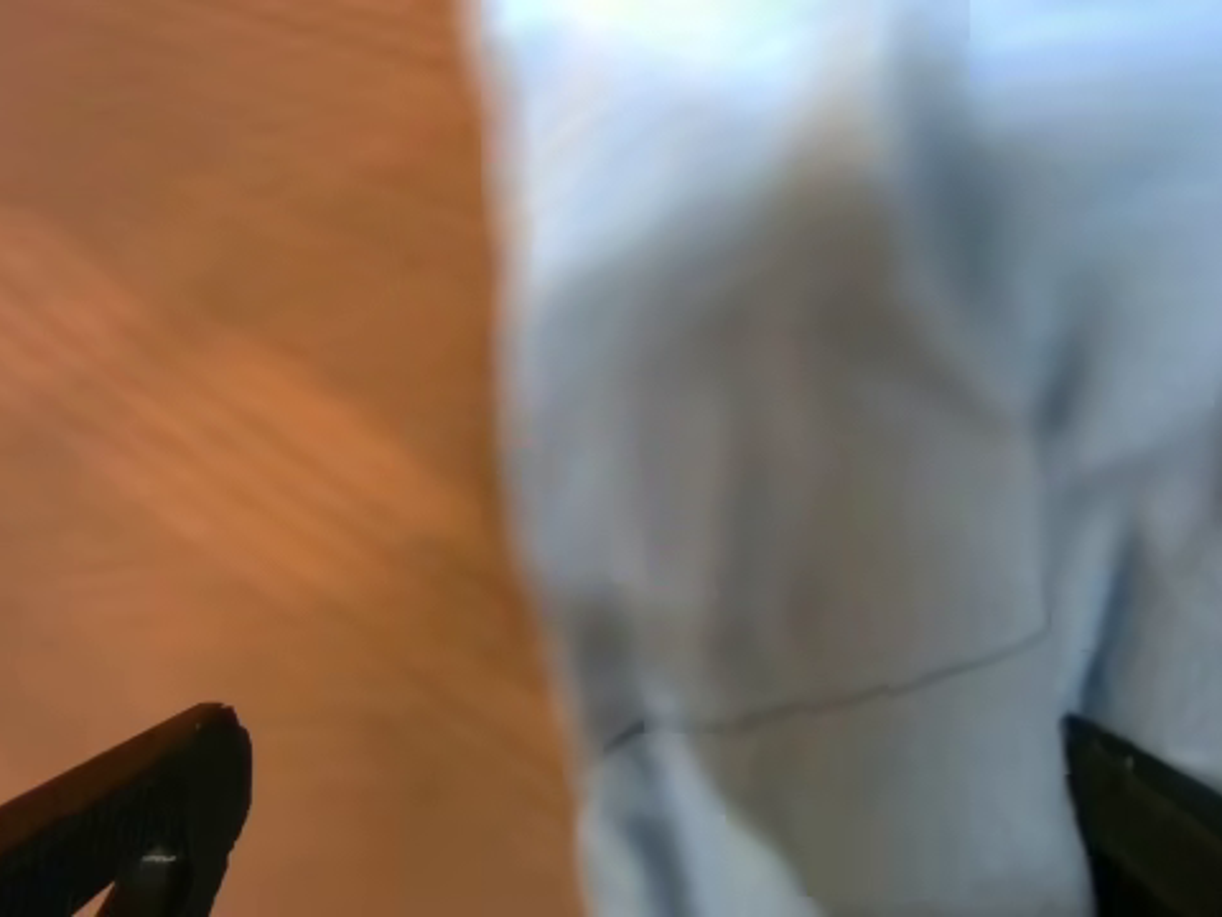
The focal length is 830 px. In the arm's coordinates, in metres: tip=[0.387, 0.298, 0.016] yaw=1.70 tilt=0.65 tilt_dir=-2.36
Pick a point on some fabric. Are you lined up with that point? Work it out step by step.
Fabric: pixel (986, 268)
Going straight down, the gripper lands at: (716, 704)
Error right in the picture ≈ 0.037 m
Error up in the picture ≈ 0.059 m
Picture right, in the arm's axes = (cos(yaw), sin(yaw)) = (cos(1.70), sin(1.70)) = (-0.129, 0.992)
Picture up, in the arm's axes = (-sin(yaw), cos(yaw)) = (-0.992, -0.129)
Move = error right · picture right + error up · picture up = 0.037 · (-0.129, 0.992) + 0.059 · (-0.992, -0.129) = (-0.063, 0.029) m
Goal = tip + move = (0.387, 0.298) + (-0.063, 0.029) = (0.324, 0.327) m
Distance to move = √((-0.063)² + 0.029²) = 0.069 m
Lined up (within 0.02 m)? 0.069 ≥ 0.02, so no
